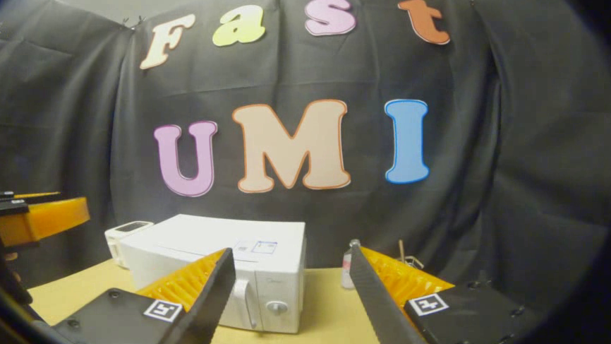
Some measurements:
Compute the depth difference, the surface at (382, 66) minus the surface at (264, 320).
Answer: 0.262 metres
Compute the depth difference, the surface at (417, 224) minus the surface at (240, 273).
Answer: 0.344 metres
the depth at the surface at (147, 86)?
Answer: 0.737 metres
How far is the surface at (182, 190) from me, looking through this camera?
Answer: 0.764 metres
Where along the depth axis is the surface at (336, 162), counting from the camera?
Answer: 0.711 metres
